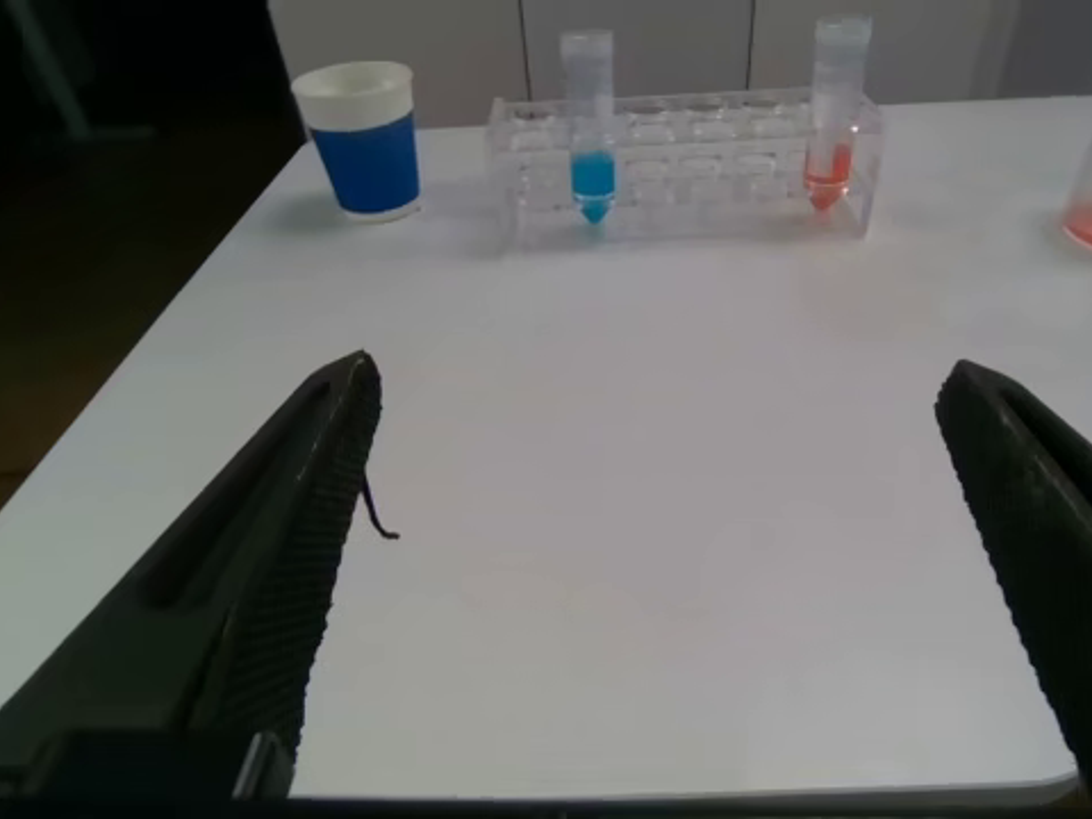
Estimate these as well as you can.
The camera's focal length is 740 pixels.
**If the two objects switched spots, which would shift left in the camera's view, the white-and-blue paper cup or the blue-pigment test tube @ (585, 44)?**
The blue-pigment test tube

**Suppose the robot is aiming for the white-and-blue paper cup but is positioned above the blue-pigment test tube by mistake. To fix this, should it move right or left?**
Left

